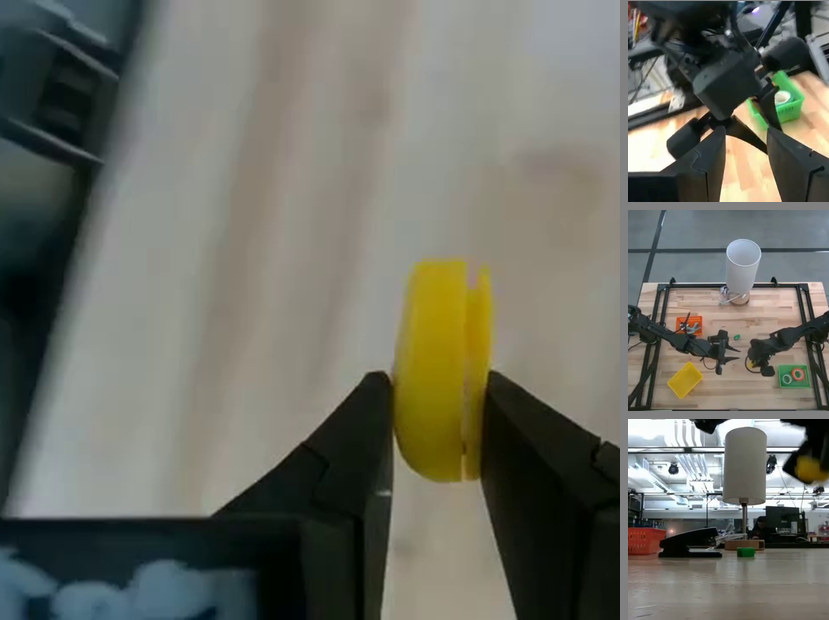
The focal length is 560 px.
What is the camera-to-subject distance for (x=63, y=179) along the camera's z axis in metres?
0.301

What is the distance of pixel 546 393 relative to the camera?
0.190m

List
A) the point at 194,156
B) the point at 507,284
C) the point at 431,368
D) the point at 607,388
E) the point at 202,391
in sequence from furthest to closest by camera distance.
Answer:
the point at 194,156 → the point at 202,391 → the point at 507,284 → the point at 607,388 → the point at 431,368

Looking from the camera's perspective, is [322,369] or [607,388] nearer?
[607,388]

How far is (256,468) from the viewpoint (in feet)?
0.762

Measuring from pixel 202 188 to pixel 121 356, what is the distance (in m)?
0.085

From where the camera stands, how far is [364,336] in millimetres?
222

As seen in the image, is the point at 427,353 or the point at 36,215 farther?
the point at 36,215

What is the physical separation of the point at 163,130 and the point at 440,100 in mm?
136

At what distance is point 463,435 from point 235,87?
22.4cm

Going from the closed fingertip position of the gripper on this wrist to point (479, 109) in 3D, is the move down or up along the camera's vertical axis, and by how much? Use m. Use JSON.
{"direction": "up", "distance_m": 0.100}

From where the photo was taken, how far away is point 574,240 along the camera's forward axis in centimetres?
19.5

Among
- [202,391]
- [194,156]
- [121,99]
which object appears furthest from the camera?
[121,99]

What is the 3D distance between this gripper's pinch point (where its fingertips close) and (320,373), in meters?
0.123

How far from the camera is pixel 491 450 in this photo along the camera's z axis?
0.090m

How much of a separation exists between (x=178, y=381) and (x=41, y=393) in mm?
76

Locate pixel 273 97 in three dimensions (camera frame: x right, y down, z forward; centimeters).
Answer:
(-1.6, -9.7, 26.0)

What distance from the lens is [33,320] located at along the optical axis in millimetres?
296

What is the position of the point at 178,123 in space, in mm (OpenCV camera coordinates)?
(-62, -90, 279)

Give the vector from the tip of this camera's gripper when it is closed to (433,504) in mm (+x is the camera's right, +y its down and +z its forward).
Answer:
(19, 53, 94)

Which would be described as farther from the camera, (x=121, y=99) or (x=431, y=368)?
(x=121, y=99)

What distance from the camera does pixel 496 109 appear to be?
0.708 ft

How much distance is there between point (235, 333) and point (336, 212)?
0.221ft

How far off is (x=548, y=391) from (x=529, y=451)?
0.129 metres

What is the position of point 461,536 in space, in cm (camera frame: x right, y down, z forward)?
(5.5, 8.1, 19.4)

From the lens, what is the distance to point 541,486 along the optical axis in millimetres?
70

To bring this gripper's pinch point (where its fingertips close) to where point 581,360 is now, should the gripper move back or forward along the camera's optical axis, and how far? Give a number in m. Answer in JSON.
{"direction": "forward", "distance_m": 0.081}
